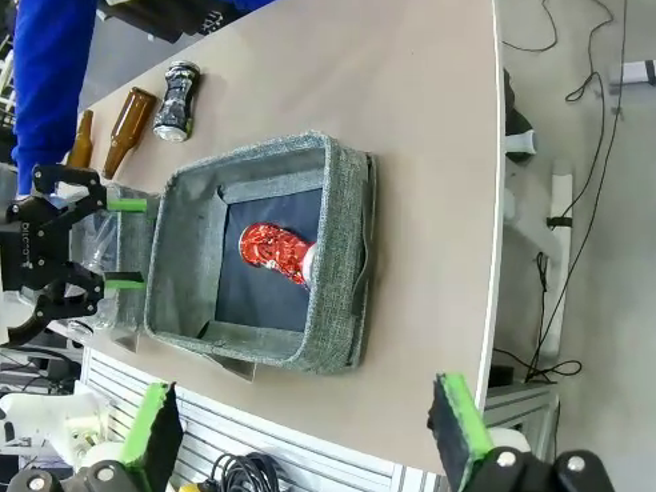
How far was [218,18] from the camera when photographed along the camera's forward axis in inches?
58.94

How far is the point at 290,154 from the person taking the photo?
501 mm

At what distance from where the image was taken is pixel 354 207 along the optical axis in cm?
44.8

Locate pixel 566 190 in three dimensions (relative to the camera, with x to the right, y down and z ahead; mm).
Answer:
(630, -148, 1163)

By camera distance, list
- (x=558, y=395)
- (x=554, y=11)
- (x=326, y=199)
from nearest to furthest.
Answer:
1. (x=326, y=199)
2. (x=558, y=395)
3. (x=554, y=11)

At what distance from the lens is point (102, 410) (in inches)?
42.17

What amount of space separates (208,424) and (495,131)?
0.686 metres

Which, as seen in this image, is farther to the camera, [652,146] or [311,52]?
[652,146]

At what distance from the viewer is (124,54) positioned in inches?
129.39

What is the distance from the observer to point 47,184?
372mm

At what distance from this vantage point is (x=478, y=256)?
41.1 cm

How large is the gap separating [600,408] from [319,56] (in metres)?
1.006

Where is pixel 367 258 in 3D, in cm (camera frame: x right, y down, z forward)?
(3.8, 1.1, 45.8)

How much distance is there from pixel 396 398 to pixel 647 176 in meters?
0.999

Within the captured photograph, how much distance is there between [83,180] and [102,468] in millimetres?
347

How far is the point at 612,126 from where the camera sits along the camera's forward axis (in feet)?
3.615

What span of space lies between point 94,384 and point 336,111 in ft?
3.311

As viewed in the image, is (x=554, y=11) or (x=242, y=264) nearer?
(x=242, y=264)

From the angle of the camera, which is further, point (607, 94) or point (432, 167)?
point (607, 94)

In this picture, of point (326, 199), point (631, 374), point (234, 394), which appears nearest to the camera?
point (326, 199)

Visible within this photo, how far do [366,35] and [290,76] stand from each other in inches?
5.06

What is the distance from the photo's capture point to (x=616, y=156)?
108.4 centimetres

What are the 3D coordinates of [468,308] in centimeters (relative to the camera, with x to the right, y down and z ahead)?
(12.3, 5.4, 40.7)
